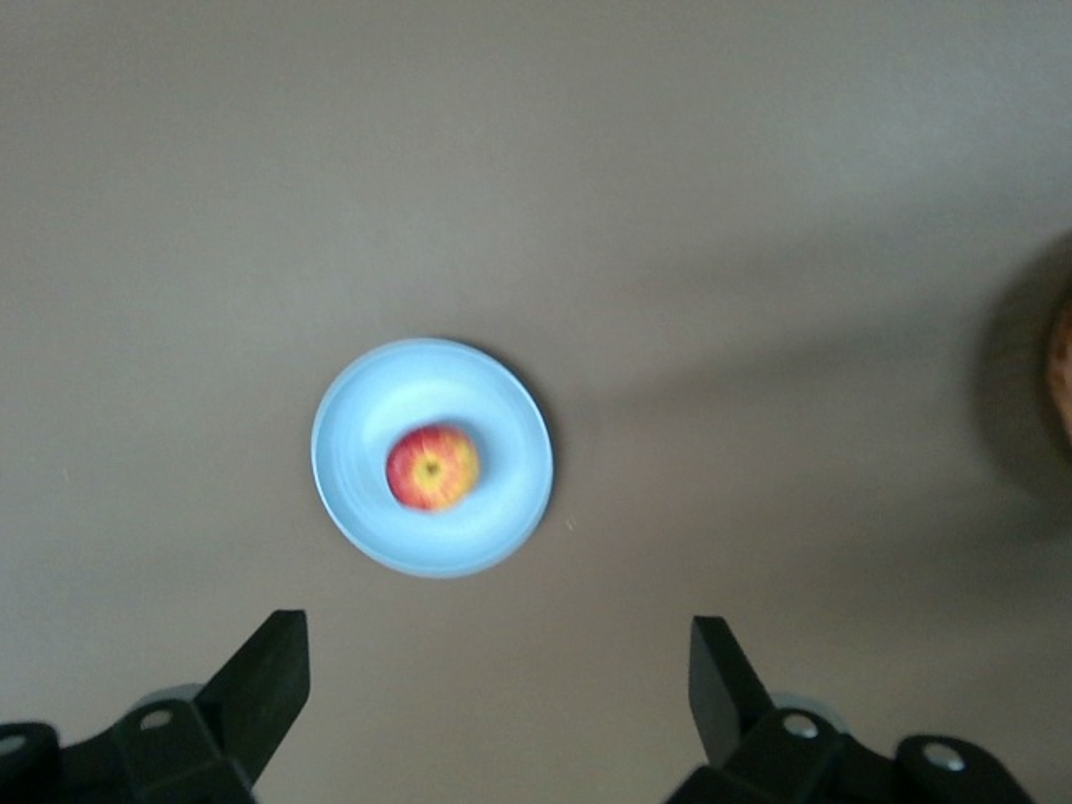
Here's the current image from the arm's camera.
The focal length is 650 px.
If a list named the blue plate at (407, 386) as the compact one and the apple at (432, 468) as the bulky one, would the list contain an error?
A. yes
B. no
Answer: A
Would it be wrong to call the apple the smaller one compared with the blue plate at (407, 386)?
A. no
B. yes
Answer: A
